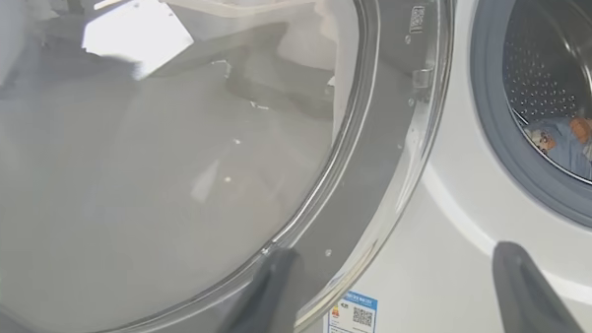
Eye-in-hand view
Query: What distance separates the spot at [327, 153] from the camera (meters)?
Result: 0.346 meters.
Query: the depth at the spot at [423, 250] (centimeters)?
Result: 51.2 centimeters.
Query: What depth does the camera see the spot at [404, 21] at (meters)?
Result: 0.289 meters.
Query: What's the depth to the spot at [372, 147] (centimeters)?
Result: 33.0 centimeters.
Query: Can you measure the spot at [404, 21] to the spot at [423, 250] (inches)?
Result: 11.7 inches.
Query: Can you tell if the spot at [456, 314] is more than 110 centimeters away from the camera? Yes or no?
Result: No.
